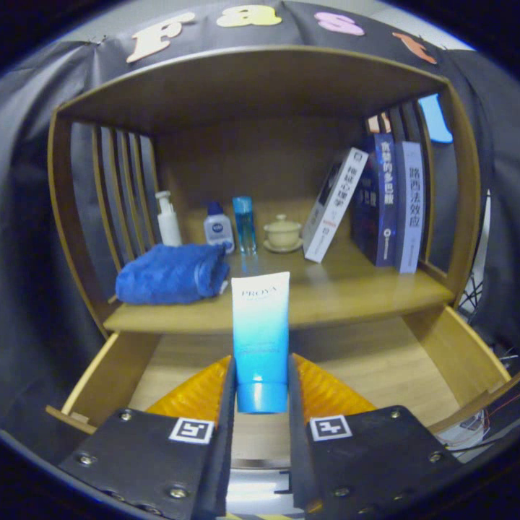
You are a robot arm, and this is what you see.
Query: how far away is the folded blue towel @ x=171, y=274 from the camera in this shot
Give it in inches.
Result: Looks like 12.7 in.
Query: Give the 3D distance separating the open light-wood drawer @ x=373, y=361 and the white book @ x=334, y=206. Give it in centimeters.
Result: My estimate is 30.8 cm.
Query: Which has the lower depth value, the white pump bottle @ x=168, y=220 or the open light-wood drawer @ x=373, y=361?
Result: Going with the open light-wood drawer.
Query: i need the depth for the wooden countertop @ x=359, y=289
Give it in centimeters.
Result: Looks like 33.5 cm.
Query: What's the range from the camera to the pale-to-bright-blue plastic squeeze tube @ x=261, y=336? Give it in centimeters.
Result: Roughly 14.3 cm from the viewpoint.
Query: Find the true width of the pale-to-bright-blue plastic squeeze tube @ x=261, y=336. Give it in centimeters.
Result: Around 3.5 cm across.
